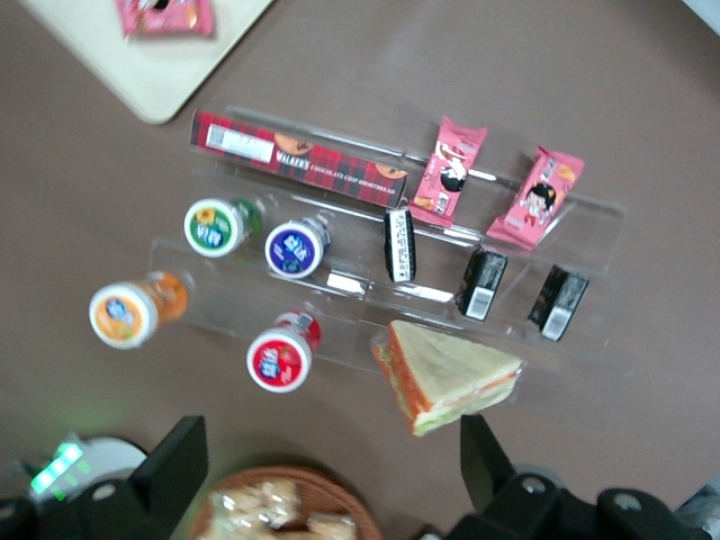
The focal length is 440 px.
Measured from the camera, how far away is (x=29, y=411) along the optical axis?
666mm

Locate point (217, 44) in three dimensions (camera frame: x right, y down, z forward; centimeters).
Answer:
(-18.8, -28.9, 54.9)

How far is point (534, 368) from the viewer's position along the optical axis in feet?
1.951

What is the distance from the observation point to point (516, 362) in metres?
0.437

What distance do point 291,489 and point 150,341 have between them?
0.979 ft

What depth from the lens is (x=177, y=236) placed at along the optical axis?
1.966 feet

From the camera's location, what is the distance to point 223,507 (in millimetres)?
592

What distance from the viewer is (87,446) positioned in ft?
2.159

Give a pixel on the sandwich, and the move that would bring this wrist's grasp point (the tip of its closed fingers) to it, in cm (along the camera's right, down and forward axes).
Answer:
[452,376], offset (8.7, 3.9, 22.5)

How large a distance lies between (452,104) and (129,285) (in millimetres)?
425

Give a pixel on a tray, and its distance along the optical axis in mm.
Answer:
[159,80], 561 mm

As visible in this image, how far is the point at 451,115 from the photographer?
55.1cm

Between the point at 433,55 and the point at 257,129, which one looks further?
the point at 433,55

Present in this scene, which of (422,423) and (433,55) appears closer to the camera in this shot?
(422,423)

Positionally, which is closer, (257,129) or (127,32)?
(257,129)

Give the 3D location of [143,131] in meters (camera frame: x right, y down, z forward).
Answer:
(-0.297, -0.187, 0.576)

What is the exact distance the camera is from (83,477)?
2.157 ft

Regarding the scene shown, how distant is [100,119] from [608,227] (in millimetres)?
688

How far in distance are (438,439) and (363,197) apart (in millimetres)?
381
